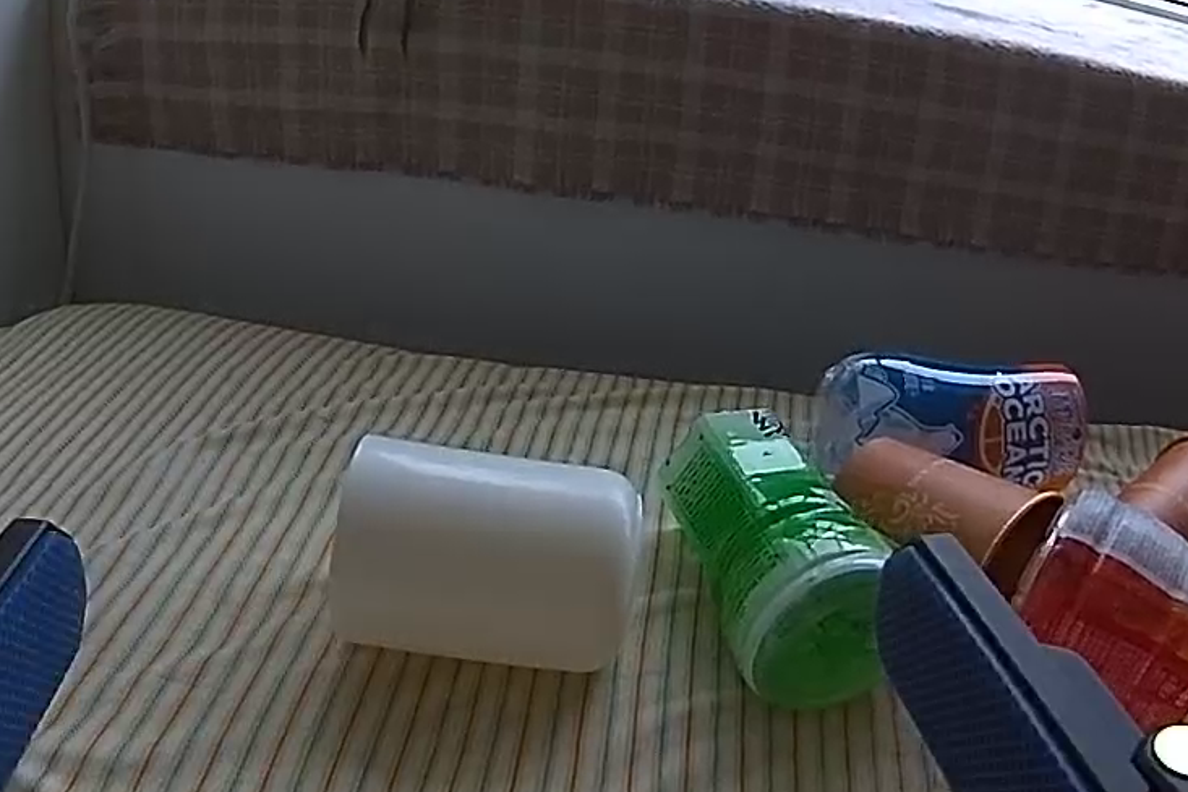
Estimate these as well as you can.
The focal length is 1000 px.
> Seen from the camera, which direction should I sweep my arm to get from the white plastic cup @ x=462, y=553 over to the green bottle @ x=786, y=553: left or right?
Right.
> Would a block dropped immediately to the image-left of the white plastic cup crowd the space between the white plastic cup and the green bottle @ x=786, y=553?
No.
